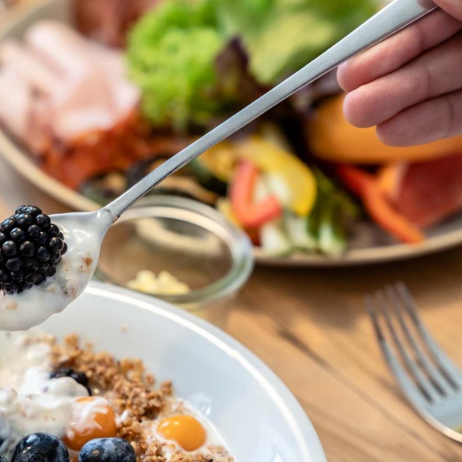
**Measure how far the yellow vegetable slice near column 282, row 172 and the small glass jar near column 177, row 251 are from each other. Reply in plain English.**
Looks like 7.5 centimeters.

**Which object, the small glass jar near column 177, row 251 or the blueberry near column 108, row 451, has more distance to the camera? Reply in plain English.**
The small glass jar is further away.

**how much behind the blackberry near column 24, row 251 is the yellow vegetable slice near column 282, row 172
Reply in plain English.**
It's 15.8 centimeters farther away.

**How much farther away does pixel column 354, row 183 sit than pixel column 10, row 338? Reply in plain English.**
About 13.3 centimeters further away.

